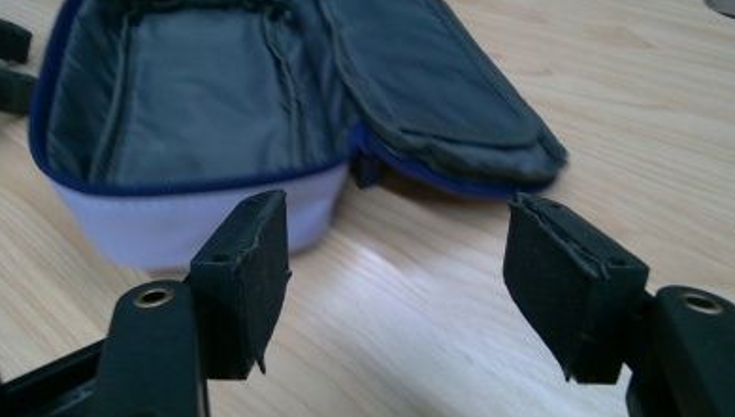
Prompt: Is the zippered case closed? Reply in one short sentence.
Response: No, its lid is open.

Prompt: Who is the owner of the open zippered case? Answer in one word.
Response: Unknown

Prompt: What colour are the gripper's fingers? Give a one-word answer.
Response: Black

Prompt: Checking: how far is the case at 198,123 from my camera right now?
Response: 20.8 centimeters.

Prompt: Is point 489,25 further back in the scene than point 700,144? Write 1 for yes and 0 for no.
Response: 1

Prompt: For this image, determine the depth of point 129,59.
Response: 23.8 centimeters.

